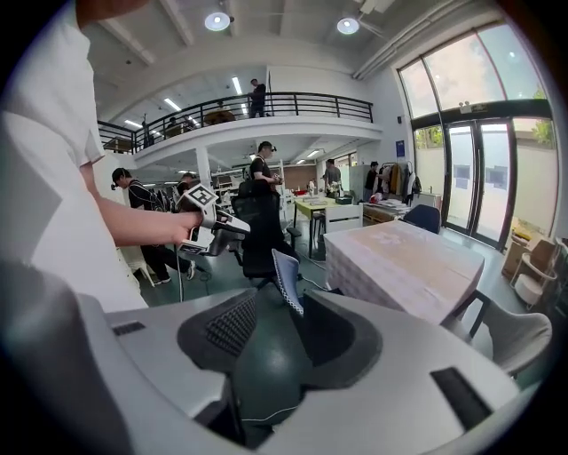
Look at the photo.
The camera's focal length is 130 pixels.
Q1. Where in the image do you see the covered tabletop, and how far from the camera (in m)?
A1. (404, 262), 0.436 m

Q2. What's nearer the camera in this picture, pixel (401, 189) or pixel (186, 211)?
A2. pixel (186, 211)

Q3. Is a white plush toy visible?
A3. no

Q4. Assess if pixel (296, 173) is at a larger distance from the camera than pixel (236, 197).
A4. yes

